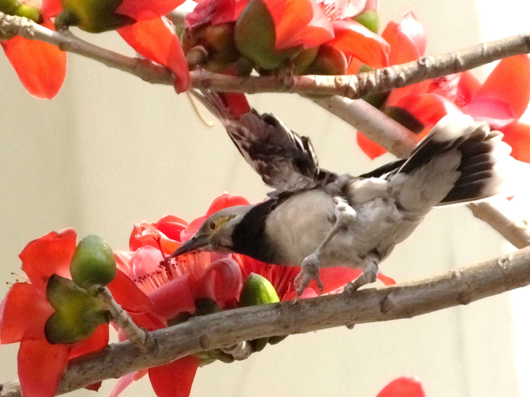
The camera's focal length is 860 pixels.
### How far off is point (288,27) from the bird located at (344,201) (mm)? Return JSON.
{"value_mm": 156}

### does the bird exceed 1000 millimeters in distance from the camera
Return JSON.
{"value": false}

### Guess how far point (288,27) is from the lens. In mm, please. Return JSON.
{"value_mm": 531}

### Camera-to-point (272,318) range (mm)? Return JSON.
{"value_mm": 542}

### What's the distance between point (50,77) and point (272,318) (mm)? Return JSON.
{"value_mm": 233}

### Depth estimate for point (50,77), please. In mm, please. Return JSON.
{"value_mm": 605}

### Point (463,146) — depth (mm)? Return JSON.
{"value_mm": 608}

